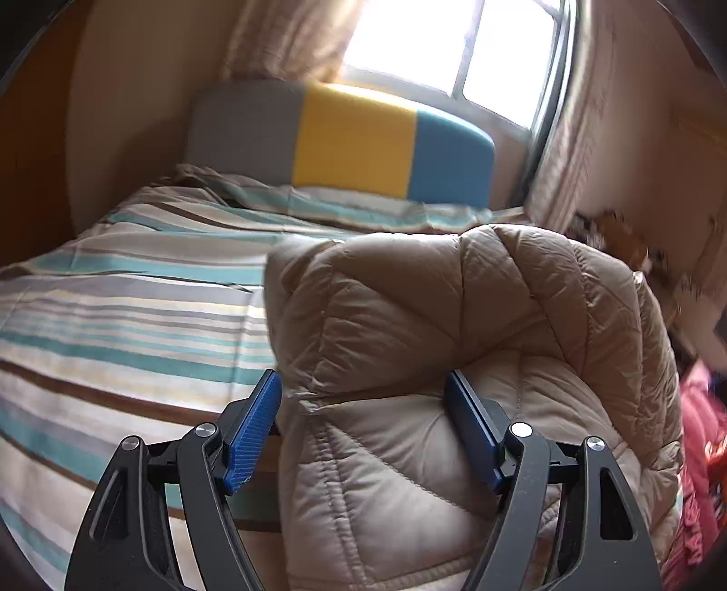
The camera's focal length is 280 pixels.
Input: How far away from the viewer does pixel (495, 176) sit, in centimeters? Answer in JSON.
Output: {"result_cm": 121.9}
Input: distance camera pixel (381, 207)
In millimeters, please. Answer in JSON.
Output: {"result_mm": 862}
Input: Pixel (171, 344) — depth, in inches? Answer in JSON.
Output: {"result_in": 9.6}
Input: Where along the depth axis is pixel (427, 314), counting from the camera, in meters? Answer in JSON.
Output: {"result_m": 0.121}
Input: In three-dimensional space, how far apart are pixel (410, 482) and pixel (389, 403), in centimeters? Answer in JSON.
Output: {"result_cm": 3.4}
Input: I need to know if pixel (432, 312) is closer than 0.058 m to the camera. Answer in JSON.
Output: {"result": false}
